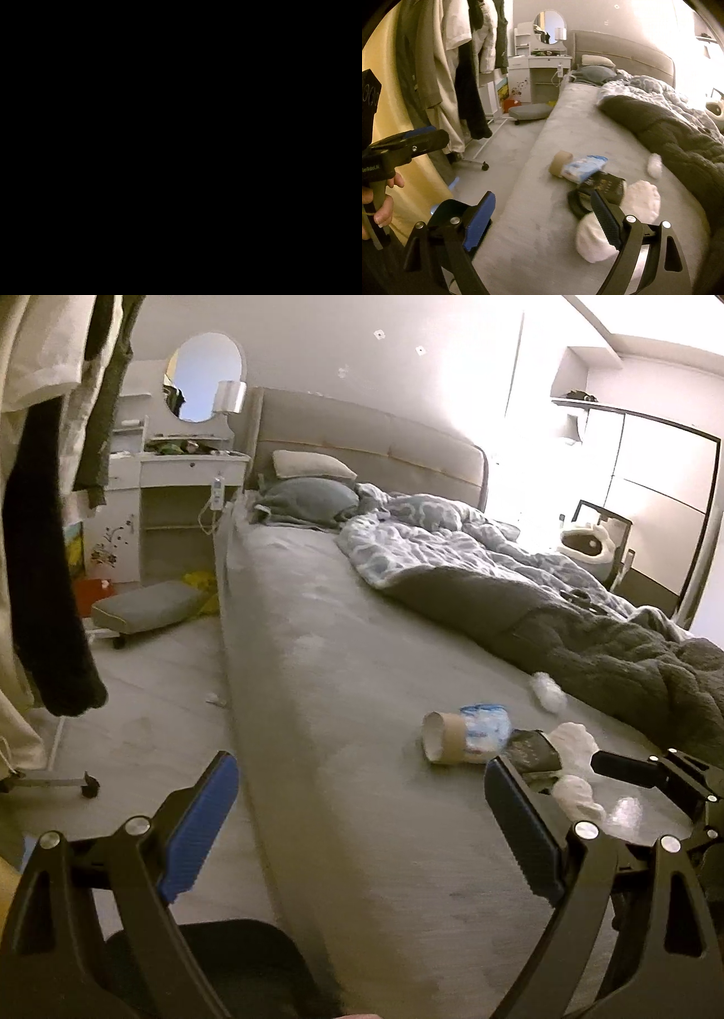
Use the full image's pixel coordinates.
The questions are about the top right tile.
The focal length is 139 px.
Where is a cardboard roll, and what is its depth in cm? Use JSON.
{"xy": [561, 162], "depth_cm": 22.5}
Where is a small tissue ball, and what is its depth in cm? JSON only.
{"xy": [655, 165], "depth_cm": 21.9}
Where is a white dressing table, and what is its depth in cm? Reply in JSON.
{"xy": [541, 68], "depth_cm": 147.1}
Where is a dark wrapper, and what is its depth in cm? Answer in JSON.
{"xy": [606, 184], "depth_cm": 20.0}
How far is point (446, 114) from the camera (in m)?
0.48
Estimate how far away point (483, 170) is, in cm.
85.4
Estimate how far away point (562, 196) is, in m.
0.21
